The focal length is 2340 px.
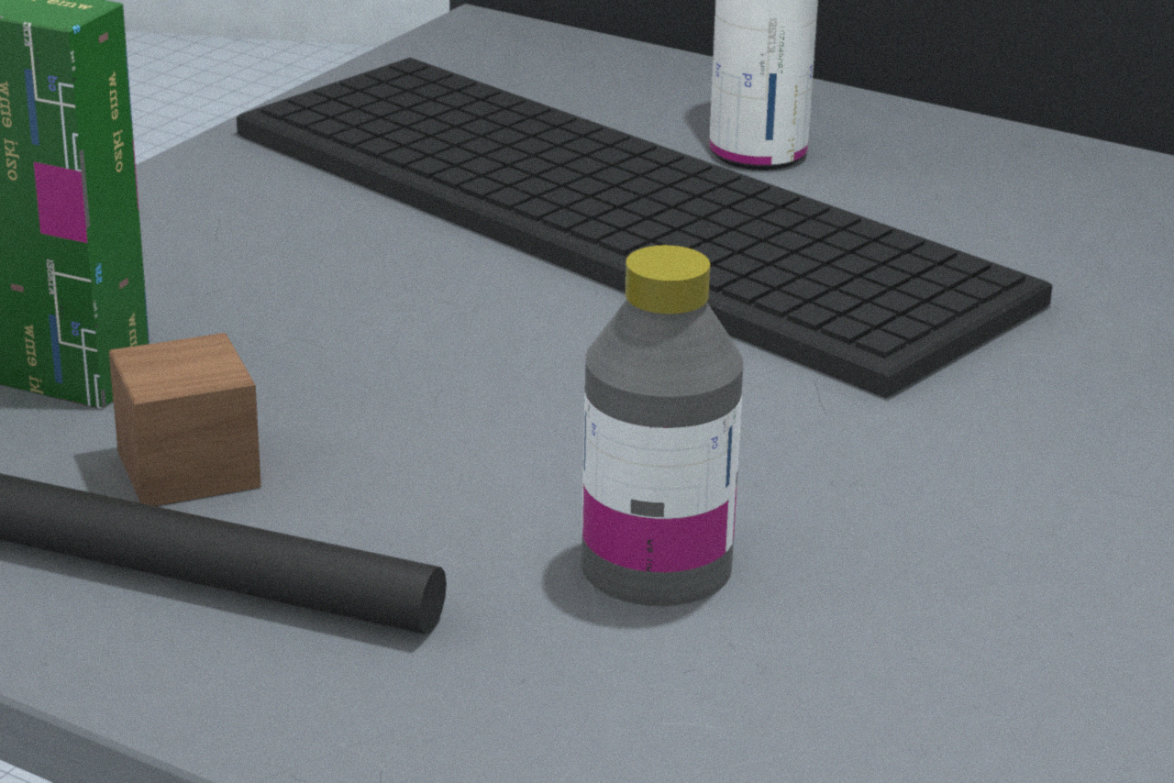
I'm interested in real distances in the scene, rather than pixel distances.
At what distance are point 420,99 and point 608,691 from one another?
54.0 cm

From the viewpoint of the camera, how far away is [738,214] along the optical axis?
1151mm

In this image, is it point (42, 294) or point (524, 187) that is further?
point (524, 187)

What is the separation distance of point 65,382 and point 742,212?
34.8 centimetres

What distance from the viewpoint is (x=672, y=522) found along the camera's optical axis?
85.4 centimetres

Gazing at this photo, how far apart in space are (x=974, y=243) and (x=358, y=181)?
12.50 inches

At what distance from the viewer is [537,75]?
1366 mm

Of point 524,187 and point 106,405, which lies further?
point 524,187

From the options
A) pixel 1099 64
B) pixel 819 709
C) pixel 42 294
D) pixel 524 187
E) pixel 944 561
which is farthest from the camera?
pixel 1099 64

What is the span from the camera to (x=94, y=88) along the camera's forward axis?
94.2 cm

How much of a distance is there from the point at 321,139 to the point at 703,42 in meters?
0.277

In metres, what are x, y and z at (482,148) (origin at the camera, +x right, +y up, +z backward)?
(-0.054, 0.127, -1.221)

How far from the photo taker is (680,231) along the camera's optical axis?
3.736 ft

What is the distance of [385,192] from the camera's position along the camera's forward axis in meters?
1.202

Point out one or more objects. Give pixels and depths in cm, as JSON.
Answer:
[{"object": "block", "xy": [185, 419], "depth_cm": 91.5}, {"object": "bottle", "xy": [661, 437], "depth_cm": 83.7}]

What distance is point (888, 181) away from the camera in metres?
1.236

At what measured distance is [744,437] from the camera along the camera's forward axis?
0.986 meters

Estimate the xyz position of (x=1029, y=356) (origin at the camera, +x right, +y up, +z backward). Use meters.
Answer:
(0.200, 0.016, -1.058)
